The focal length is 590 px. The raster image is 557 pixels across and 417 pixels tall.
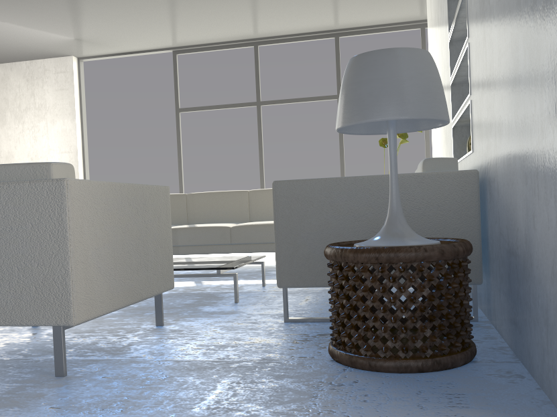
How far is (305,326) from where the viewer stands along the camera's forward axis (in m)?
2.36

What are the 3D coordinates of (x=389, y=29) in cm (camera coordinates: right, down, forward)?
(126, -203, 679)

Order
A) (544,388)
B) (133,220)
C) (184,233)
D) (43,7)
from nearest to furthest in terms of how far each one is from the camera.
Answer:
(544,388) < (133,220) < (184,233) < (43,7)

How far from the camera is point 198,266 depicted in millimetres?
3124

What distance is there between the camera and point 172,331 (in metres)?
2.38

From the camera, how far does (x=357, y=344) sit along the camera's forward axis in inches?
68.2

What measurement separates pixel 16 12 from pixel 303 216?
4.71m

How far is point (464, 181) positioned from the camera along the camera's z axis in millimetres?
2269

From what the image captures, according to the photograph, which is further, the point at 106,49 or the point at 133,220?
the point at 106,49

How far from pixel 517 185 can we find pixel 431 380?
23.4 inches

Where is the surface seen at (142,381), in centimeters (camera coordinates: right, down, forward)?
(-39, 49, 168)

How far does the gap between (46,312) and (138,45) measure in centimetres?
587

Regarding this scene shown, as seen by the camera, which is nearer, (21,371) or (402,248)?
(402,248)

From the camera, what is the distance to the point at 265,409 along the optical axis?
1.40m

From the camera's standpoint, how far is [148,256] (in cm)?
226

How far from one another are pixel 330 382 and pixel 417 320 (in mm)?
301

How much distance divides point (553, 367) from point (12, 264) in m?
1.49

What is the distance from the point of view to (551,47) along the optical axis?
126cm

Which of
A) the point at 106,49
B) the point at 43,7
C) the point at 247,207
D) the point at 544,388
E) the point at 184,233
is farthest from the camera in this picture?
the point at 106,49

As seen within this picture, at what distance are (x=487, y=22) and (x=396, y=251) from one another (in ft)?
3.22

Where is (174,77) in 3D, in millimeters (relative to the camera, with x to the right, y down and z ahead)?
(-1273, -1608, 7308)

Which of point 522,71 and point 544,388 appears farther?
point 522,71

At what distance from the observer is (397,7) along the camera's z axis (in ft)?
20.4
